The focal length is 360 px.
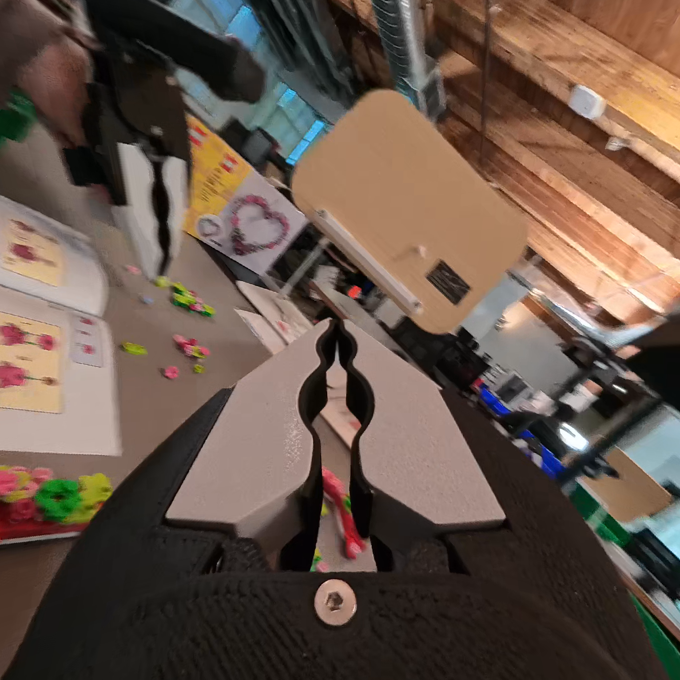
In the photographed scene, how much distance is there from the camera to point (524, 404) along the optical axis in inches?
148.62

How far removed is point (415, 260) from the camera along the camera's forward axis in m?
0.559

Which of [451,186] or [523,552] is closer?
[523,552]

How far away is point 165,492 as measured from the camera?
68mm

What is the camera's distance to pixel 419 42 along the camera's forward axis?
12.025 feet

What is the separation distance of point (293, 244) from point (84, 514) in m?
4.466

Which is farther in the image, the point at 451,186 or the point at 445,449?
the point at 451,186

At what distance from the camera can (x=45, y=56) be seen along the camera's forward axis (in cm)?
24.2

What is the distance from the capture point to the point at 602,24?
2896mm

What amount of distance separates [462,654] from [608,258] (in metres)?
6.181

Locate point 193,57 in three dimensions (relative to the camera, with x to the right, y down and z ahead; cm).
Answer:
(-9.2, -17.6, 23.2)

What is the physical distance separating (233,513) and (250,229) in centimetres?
61.6

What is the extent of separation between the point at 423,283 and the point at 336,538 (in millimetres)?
399

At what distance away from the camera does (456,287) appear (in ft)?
1.854

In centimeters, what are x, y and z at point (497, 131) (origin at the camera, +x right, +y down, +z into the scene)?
(187.9, -247.3, 439.4)

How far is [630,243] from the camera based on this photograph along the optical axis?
15.550ft

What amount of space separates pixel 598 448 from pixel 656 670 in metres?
0.618

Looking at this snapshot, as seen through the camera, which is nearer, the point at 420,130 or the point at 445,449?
the point at 445,449

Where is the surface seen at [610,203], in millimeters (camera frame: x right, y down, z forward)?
(2885, -1444, 3899)

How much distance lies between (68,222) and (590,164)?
5.035 metres

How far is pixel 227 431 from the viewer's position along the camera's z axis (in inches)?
3.25
